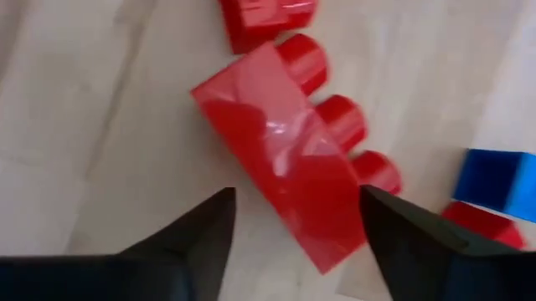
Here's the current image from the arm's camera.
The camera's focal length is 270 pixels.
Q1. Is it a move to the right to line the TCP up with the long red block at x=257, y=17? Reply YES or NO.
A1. NO

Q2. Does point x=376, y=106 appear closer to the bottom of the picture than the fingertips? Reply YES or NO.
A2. NO

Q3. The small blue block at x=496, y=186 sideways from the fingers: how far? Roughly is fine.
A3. right by 4 inches

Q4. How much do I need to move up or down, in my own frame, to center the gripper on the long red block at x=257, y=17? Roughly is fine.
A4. up by 3 inches

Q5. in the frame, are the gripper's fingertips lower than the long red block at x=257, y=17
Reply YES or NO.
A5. YES

